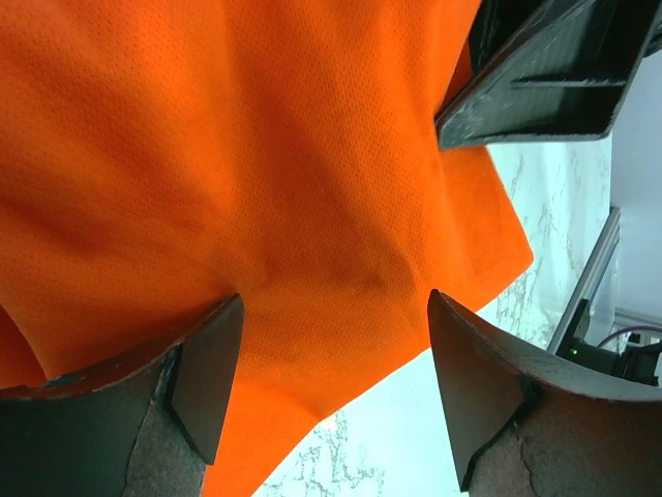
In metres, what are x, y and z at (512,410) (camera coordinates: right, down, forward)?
(0.034, 0.031, 0.078)

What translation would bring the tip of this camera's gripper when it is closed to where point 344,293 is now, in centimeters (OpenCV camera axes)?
(0.5, -0.1, 1.4)

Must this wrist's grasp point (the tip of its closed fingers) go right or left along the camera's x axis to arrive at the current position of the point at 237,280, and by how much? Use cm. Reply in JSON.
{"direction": "left", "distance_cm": 3.4}

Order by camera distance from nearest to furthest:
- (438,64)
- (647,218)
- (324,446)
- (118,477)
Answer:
(118,477)
(438,64)
(324,446)
(647,218)

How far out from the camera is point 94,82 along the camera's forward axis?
9.9 centimetres

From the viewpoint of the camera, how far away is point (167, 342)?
9.7 cm

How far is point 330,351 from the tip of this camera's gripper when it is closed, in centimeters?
3.1

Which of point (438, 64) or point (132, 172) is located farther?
point (438, 64)

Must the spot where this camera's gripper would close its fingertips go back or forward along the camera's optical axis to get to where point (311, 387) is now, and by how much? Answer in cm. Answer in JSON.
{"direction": "forward", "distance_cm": 2.7}

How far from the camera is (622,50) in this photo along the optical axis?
0.160 meters

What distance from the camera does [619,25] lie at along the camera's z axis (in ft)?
0.521

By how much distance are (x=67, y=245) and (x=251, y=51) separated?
7.8 centimetres

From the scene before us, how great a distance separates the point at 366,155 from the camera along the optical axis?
0.468ft

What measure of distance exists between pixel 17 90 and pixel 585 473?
0.136 m

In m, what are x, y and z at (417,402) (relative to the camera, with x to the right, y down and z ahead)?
(0.060, 0.114, 0.301)

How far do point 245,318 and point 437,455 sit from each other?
0.274m

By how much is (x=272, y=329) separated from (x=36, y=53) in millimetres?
110

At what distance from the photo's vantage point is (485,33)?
20.3 centimetres

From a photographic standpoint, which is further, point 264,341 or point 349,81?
point 264,341

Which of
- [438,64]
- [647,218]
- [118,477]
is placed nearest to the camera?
[118,477]

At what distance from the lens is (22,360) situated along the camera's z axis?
11.6 centimetres

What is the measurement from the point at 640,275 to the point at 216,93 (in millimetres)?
917

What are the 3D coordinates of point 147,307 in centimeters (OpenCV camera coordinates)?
(-6.0, 1.8, 12.7)

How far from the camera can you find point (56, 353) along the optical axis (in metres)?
0.114

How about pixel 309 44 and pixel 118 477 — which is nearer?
pixel 118 477

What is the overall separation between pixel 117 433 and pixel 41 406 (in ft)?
0.065

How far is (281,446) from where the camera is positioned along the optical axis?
17.7 cm
